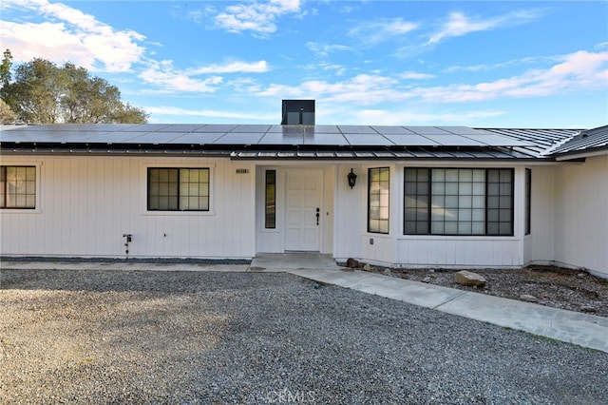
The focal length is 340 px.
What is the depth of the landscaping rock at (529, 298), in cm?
553.9
